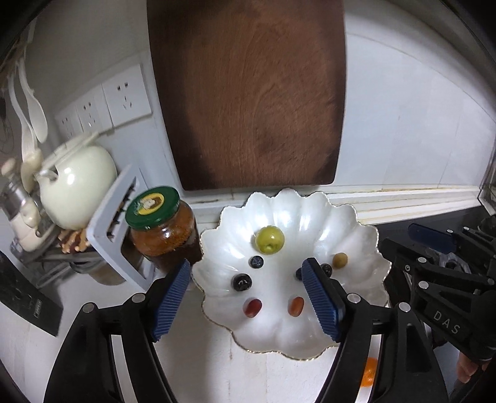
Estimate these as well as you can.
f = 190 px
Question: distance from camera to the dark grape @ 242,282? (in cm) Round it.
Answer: Approximately 26 centimetres

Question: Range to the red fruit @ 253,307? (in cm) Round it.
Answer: Approximately 24 centimetres

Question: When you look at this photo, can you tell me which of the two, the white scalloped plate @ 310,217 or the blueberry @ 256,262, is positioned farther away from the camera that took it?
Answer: The white scalloped plate

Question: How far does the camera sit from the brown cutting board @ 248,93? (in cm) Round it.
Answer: Approximately 22 centimetres

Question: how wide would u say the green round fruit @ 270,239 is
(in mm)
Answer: Approximately 48 millimetres

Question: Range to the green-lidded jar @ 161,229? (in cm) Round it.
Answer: Approximately 23 centimetres

